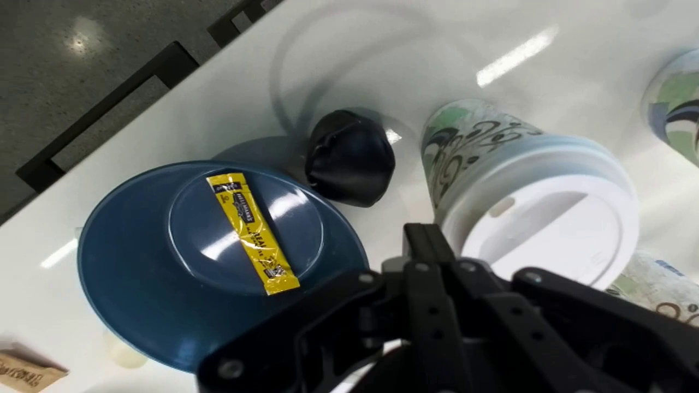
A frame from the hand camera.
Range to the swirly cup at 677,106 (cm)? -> 23.6
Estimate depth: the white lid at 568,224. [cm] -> 16.3
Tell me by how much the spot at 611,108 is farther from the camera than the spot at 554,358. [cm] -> 18.7
